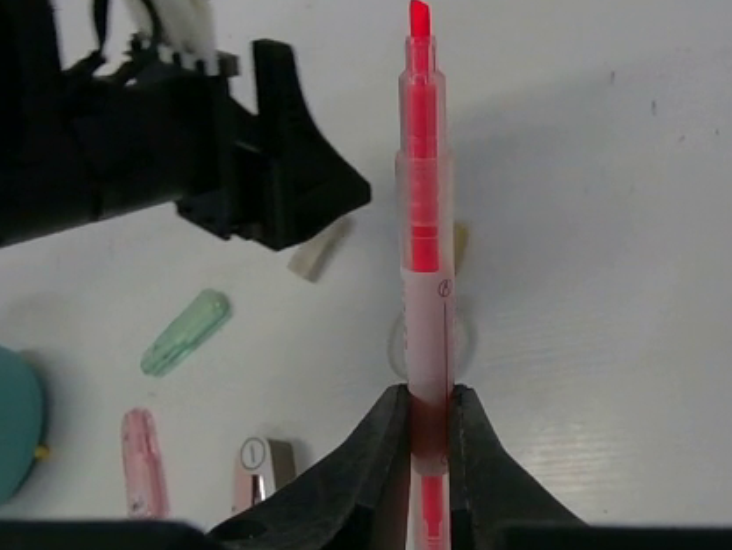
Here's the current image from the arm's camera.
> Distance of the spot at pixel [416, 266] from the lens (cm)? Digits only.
13.1
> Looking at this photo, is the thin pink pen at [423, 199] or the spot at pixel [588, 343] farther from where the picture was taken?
spot at pixel [588, 343]
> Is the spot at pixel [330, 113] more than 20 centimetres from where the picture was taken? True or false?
true
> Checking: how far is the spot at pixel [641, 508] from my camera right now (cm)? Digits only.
34.7
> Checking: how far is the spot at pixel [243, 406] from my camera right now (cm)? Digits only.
50.2
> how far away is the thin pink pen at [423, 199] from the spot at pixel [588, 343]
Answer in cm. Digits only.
29.4
